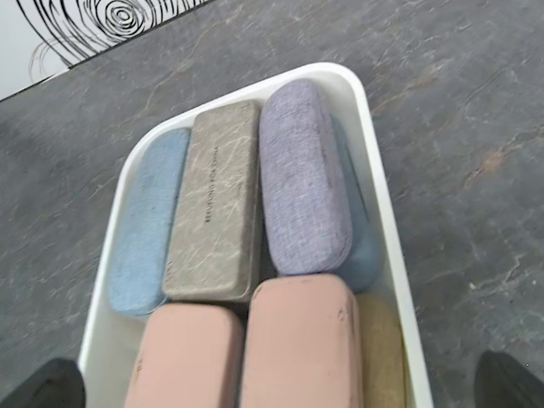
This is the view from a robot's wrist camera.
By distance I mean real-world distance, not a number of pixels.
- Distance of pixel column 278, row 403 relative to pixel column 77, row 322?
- 28.9 cm
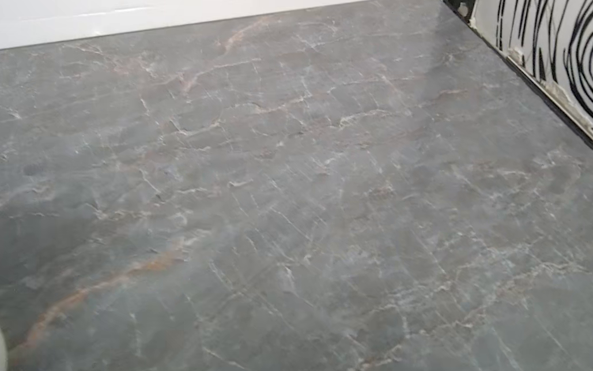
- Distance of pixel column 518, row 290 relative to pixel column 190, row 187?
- 19.7 cm
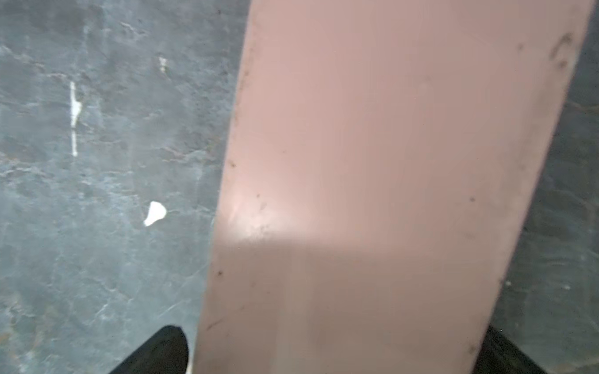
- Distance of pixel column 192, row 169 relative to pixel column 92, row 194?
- 4.4 cm
